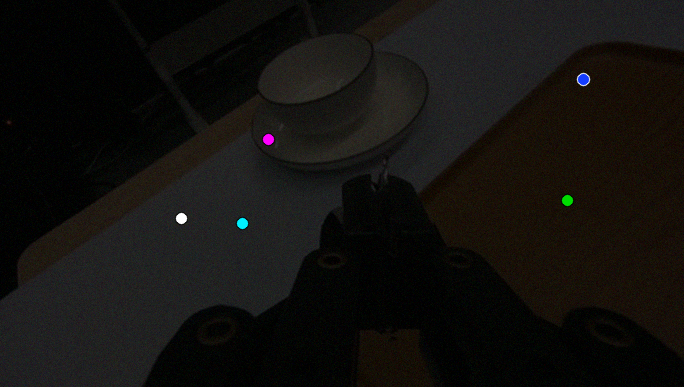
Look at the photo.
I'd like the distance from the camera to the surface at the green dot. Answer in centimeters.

25.0

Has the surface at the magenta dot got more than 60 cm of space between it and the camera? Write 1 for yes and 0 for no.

0

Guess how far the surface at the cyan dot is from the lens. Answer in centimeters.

32.3

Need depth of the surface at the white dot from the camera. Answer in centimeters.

34.9

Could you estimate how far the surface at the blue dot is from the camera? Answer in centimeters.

32.3

